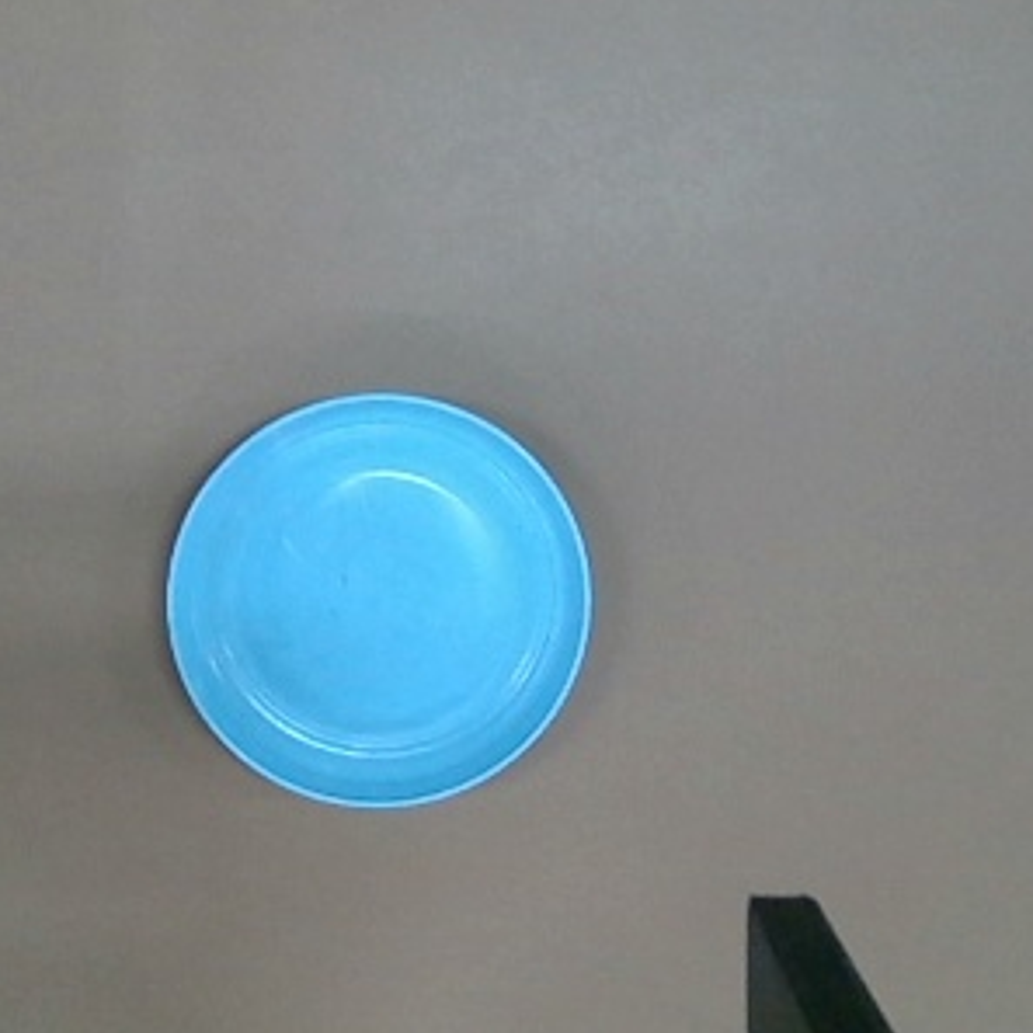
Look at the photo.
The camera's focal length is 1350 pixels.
How wide should I open the fingers to get around the blue plate in inches? Leave out the unit. 7.8
Find the depth of the blue plate. In inches, please. Leave out the unit. 25.5
